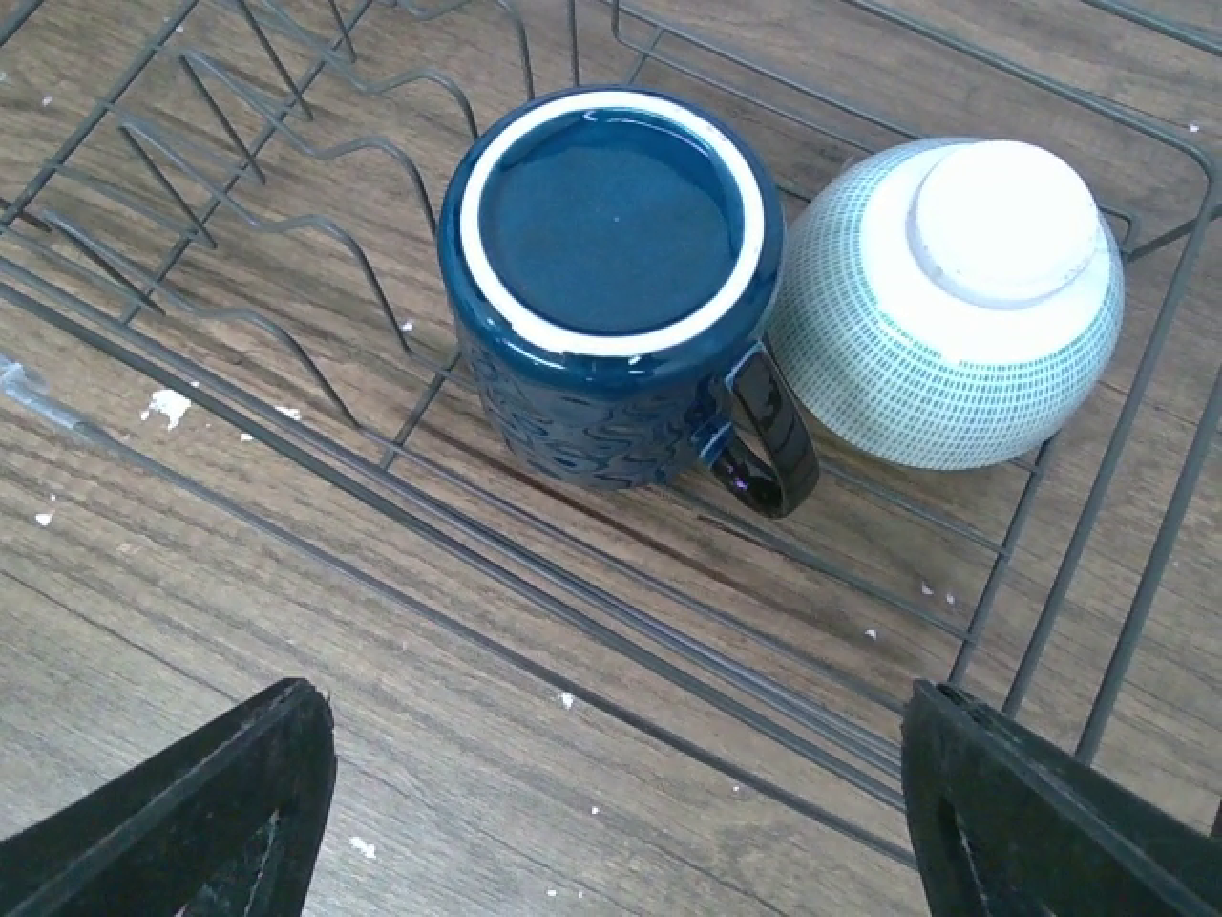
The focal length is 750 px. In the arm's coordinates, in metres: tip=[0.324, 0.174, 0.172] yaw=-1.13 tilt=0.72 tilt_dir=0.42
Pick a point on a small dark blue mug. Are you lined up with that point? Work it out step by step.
Small dark blue mug: pixel (613, 228)
Going straight down, the gripper lands at: (607, 697)
Error right in the image ≈ -0.001 m
Error up in the image ≈ 0.106 m
Image right, in the arm's axes = (cos(yaw), sin(yaw)) = (cos(-1.13), sin(-1.13)) = (0.427, -0.904)
Image up, in the arm's axes = (-sin(yaw), cos(yaw)) = (0.904, 0.427)
Move = error right * image right + error up * image up = -0.001 * (0.427, -0.904) + 0.106 * (0.904, 0.427) = (0.095, 0.046) m
Goal = tip + move = (0.324, 0.174) + (0.095, 0.046) = (0.419, 0.220) m
Distance to move = sqrt(0.095^2 + 0.046^2) = 0.106 m
Lined up (within 0.02 m)? 0.106 >= 0.02, so no
